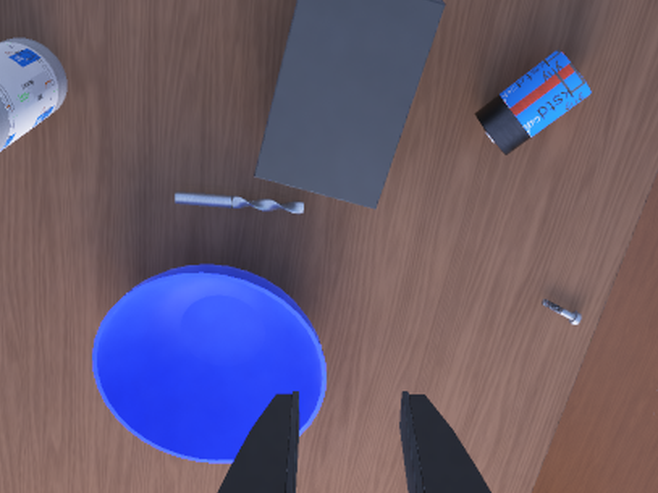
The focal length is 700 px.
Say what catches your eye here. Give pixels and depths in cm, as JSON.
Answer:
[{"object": "battery", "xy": [532, 102], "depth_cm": 40.9}, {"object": "box", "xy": [346, 80], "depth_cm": 36.9}, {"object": "bowl", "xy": [206, 359], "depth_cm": 53.4}, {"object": "bolt", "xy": [571, 316], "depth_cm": 50.3}]

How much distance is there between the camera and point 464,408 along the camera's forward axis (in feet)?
1.812

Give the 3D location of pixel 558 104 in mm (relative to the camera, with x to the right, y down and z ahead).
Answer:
(135, -83, 409)

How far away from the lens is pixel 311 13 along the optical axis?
355 mm

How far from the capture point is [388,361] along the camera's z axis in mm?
534

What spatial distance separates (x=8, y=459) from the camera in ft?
1.940

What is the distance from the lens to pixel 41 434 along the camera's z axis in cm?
57.7

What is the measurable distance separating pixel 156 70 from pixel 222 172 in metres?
0.077

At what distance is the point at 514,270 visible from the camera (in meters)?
0.496

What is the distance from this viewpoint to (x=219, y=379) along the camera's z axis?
539 mm

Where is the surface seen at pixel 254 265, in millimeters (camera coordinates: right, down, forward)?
(-53, 14, 500)

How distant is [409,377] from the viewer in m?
0.541
